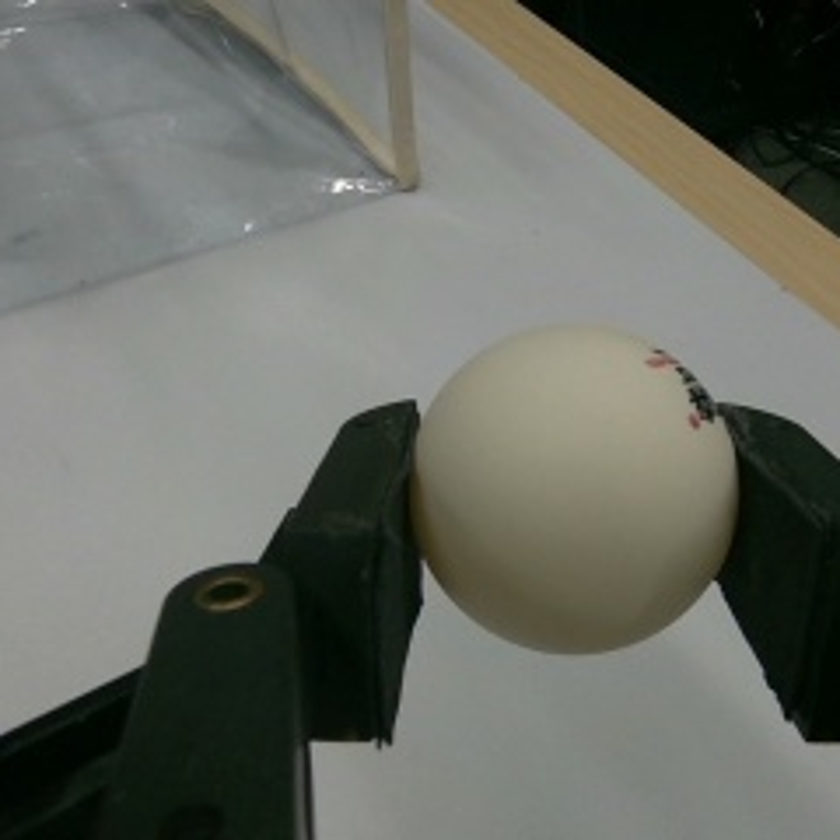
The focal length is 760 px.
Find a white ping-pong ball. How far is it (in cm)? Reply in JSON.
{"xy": [572, 481], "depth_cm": 7.8}
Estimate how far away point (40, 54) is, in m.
0.376
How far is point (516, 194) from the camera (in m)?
0.369
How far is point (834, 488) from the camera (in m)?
0.077
